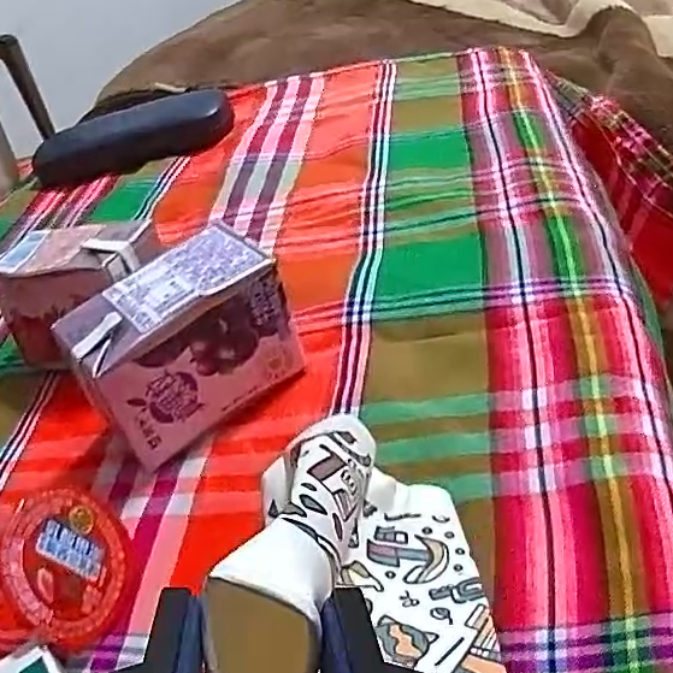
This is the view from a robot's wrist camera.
**Does a 100 millimetres opening suffice to grasp the pink carton @ (x=183, y=341) across its width?**
yes

**Guess how far the pink carton @ (x=183, y=341) is from the lens. Give it in millimetres. Roughly is fine.**
229

